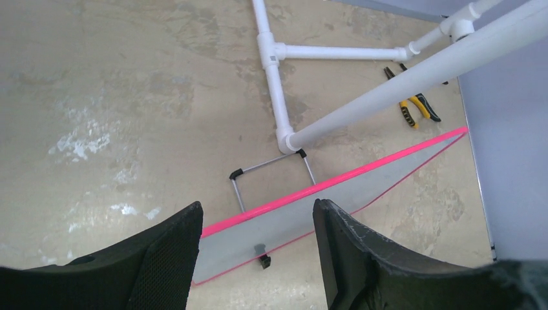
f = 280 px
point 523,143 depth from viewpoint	67.4 centimeters
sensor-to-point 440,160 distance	68.4 centimeters
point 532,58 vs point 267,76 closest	point 267,76
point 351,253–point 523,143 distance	82.0 centimeters
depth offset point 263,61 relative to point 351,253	43.5 centimeters
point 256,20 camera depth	54.3 centimeters
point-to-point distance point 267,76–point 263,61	3.0 centimeters
